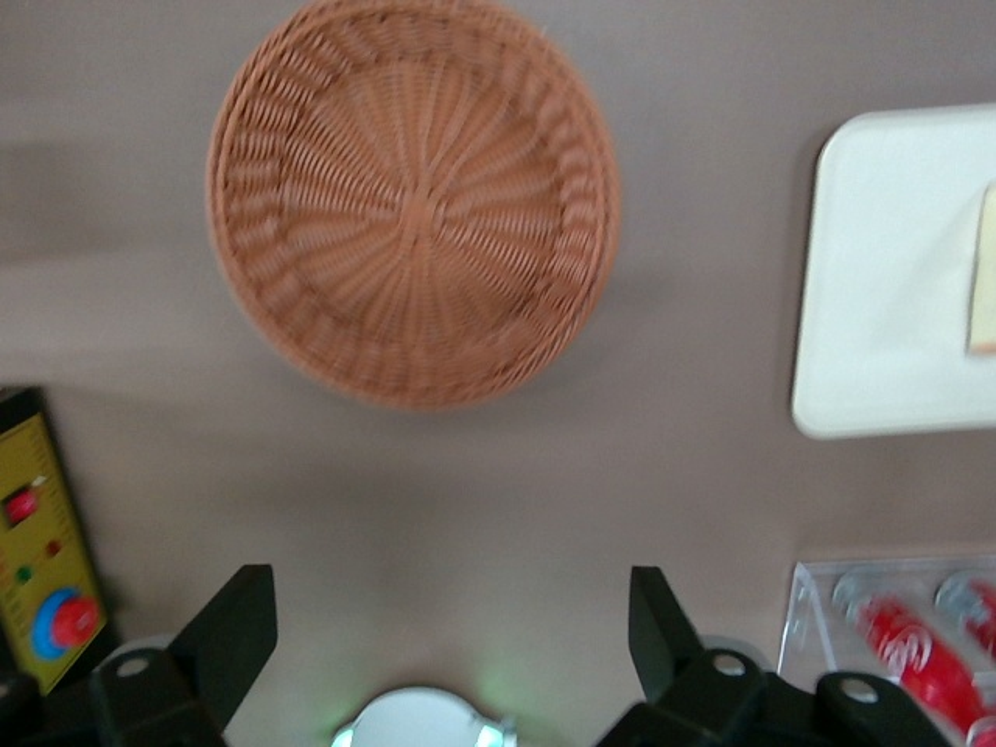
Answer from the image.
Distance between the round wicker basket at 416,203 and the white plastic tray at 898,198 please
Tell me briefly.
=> 38.4 centimeters
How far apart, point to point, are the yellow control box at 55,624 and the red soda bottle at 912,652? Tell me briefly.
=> Roughly 73.8 centimeters in a straight line.
